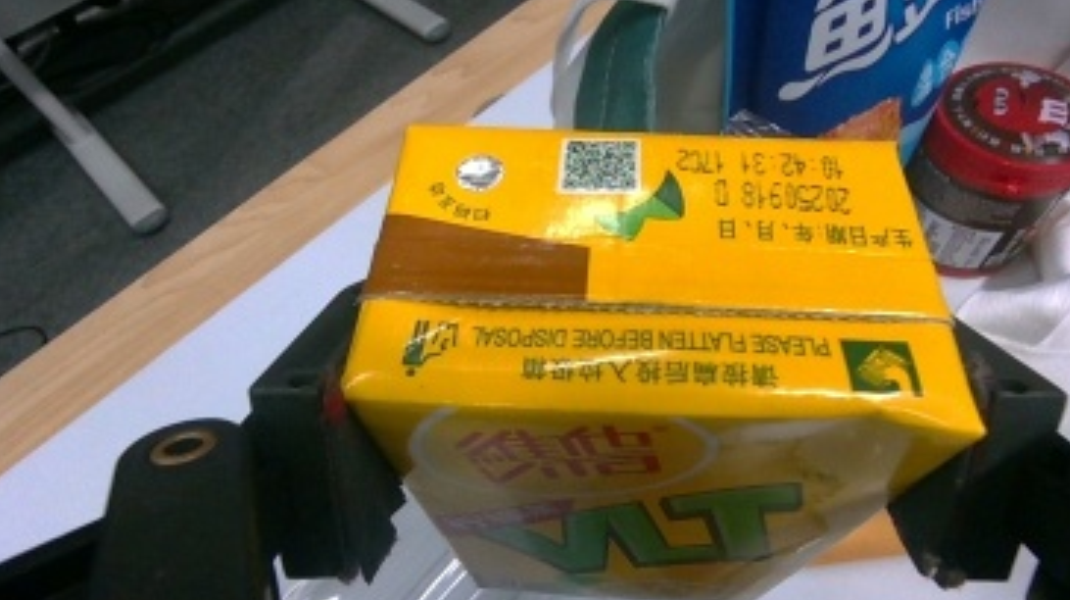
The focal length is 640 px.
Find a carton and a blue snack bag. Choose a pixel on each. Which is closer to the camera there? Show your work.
Carton: pixel (656, 380), depth ≈ 6.9 cm
Blue snack bag: pixel (851, 10), depth ≈ 18.6 cm
Depths: 6.9 < 18.6
Answer: carton
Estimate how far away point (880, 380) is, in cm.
6.8
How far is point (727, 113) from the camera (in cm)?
19.5
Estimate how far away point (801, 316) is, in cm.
7.2
